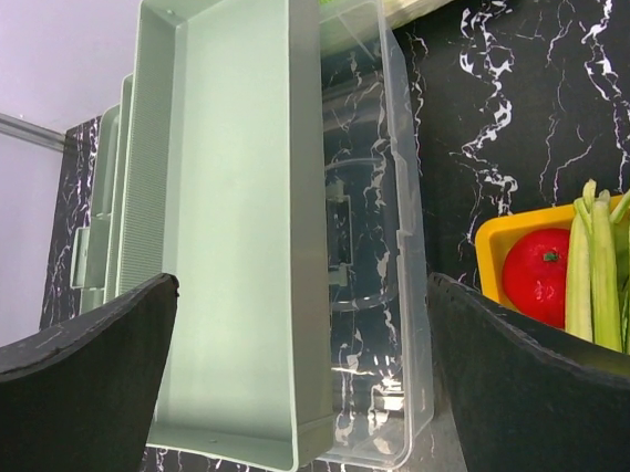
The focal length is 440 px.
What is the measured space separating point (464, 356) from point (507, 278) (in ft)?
0.842

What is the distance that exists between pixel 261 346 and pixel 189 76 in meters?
0.259

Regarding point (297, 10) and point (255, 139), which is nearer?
point (297, 10)

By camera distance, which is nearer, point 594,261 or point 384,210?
point 594,261

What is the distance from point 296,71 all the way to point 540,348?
0.249m

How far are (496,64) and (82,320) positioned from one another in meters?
0.463

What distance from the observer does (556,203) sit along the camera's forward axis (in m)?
0.391

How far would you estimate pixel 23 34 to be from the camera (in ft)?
1.974

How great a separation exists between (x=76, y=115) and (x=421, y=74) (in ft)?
2.289

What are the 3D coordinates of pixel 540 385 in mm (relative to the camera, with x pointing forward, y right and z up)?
(79, 41, -27)

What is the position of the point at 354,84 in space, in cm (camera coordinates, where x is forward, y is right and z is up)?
(53.2, 4.9, 18.7)

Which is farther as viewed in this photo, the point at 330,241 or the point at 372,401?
the point at 330,241

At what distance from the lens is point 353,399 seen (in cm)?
46.1

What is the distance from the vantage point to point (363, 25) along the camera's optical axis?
0.466 meters

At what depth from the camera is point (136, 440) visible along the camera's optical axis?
0.368 ft

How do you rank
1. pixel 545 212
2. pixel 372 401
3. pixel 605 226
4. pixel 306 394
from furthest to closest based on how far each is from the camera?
pixel 372 401 → pixel 545 212 → pixel 605 226 → pixel 306 394

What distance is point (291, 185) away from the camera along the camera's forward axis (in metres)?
0.263

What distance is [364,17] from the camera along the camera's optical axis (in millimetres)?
448

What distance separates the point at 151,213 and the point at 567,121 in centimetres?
38.3

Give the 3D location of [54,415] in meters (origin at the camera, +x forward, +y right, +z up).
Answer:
(0.076, -0.046, -0.032)

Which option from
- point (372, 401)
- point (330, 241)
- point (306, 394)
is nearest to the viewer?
point (306, 394)

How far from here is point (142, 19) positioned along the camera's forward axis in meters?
0.387

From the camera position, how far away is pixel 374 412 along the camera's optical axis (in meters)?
0.447
